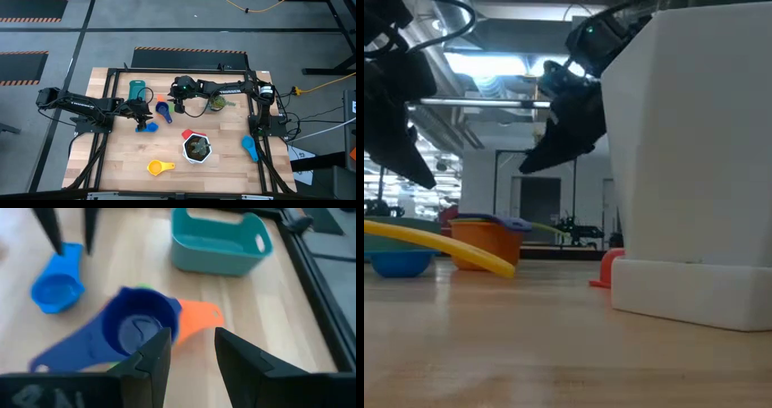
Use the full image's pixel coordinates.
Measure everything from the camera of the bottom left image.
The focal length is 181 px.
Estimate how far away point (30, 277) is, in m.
0.244
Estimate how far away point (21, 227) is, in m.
0.284
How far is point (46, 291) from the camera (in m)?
0.222
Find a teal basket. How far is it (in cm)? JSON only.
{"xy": [219, 242], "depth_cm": 34.1}
